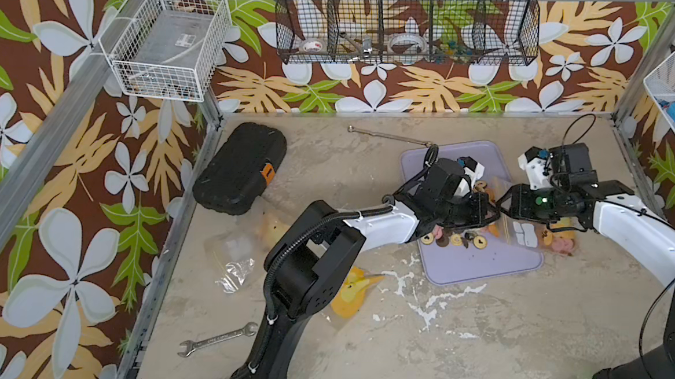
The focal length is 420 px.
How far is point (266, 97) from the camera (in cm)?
122.6
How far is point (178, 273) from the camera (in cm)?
93.3
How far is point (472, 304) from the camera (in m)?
0.888
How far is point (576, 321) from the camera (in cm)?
86.9
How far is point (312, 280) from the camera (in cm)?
54.3
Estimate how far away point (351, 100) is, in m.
1.241
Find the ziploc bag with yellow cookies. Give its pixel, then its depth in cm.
(226, 250), 93.5 cm
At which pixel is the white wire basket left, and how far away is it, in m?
(166, 43), 0.870 m
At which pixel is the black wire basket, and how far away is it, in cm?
(468, 17), 98.8 cm
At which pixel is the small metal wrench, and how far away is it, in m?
(192, 345), 0.827 m
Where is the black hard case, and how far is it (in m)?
(245, 164), 1.038 m
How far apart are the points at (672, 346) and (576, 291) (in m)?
0.446
